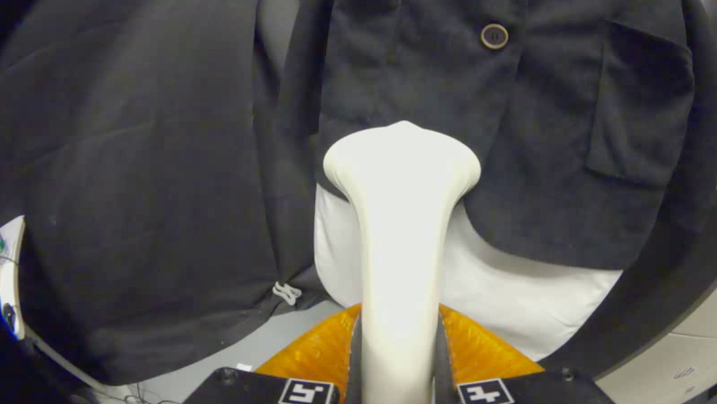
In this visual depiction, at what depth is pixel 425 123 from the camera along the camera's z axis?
0.243 metres

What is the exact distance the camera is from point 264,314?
916 millimetres

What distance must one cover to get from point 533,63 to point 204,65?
2.536 ft

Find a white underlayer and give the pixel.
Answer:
[522,295]

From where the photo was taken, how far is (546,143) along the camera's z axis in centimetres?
19.7

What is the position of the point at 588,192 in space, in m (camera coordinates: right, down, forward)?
(0.189, -0.006, 0.187)

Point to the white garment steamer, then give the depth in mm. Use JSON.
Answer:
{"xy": [400, 221], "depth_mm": 137}

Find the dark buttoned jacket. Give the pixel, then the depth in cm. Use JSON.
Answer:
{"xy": [505, 69], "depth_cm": 18.9}

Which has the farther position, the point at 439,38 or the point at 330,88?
the point at 330,88

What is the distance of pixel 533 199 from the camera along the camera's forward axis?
20.9 centimetres

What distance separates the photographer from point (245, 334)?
82.3 centimetres

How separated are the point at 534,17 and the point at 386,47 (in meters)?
0.139

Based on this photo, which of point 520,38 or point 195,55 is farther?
point 195,55

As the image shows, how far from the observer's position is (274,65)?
700 mm

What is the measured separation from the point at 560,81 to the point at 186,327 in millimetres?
1095

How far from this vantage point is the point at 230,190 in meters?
0.816

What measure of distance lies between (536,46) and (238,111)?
2.549 ft

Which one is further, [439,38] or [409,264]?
[439,38]

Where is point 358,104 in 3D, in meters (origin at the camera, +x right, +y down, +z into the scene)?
(-0.003, -0.110, 0.273)

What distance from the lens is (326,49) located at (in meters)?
0.279
